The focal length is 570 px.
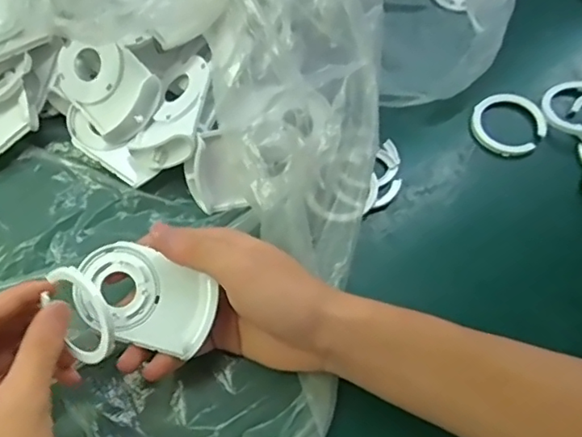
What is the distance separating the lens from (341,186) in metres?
0.421

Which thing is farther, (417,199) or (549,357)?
(417,199)

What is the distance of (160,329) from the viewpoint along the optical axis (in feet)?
1.061

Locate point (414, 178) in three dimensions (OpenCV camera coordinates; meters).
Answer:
(0.086, -0.028, 0.436)

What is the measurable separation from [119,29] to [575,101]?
1.114ft

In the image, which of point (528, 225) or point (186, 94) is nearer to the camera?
point (186, 94)

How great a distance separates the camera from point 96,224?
15.72 inches

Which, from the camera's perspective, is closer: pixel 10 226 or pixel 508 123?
pixel 10 226

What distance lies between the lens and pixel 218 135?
38.4cm

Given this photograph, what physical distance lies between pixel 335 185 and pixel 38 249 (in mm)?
216

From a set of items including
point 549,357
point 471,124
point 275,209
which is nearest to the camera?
point 549,357

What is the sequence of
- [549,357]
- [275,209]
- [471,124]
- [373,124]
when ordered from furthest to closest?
1. [471,124]
2. [373,124]
3. [275,209]
4. [549,357]

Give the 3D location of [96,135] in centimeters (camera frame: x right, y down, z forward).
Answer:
(-14.3, -6.1, 40.6)

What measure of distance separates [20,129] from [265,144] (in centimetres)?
18.3

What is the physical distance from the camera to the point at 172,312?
1.071 feet

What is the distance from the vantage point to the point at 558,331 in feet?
1.353

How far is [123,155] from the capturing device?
1.352ft

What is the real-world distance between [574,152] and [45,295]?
384mm

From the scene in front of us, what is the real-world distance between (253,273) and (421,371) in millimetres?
100

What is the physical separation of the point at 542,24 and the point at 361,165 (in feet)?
0.698

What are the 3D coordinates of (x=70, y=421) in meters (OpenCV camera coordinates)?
(-0.137, 0.127, 0.332)

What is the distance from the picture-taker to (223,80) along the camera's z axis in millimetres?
386

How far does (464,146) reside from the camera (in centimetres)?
45.4
